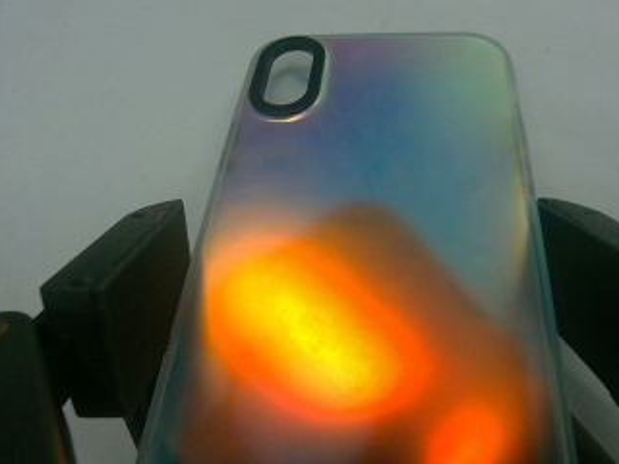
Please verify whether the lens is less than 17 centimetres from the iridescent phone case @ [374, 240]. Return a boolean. True
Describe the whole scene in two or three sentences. A translucent, iridescent phone case with a dark-rimmed camera cutout lies on a plain pale surface. Bright orange and yellow patches show on its lower part, against bluish and greenish tones higher up. Dark gripper fingers are on either side of it.
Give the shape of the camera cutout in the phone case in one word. Oval
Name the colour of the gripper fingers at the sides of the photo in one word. Black
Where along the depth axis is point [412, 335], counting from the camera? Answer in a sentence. That's 6.8 centimetres.
